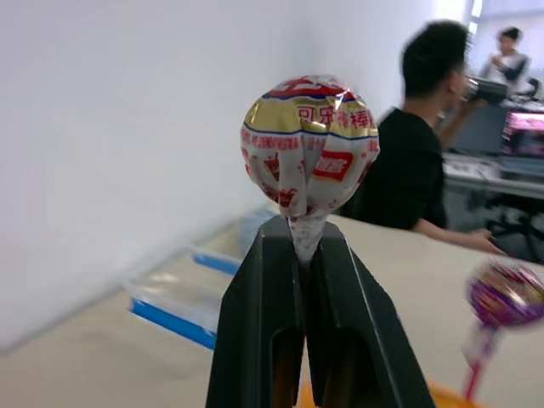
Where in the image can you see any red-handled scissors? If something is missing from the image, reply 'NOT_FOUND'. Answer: NOT_FOUND
